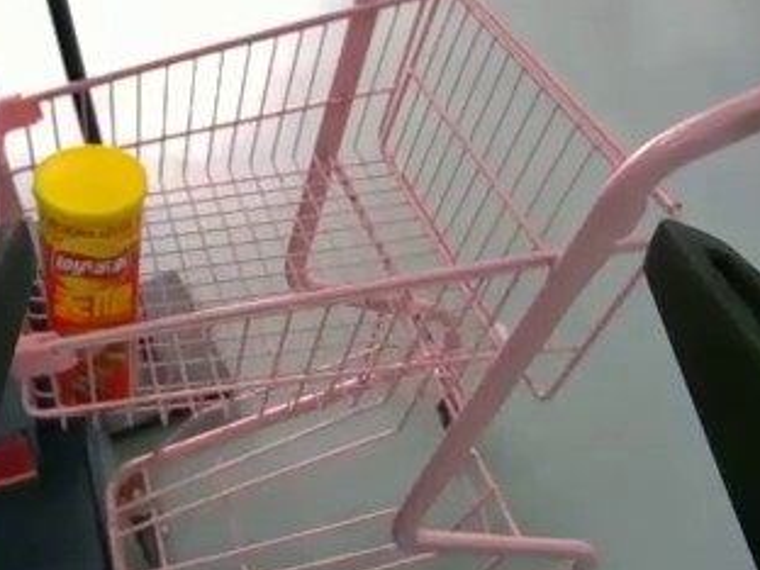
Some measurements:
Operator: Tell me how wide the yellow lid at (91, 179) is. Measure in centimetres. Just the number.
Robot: 6.7
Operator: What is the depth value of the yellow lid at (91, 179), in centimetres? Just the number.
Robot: 49.2
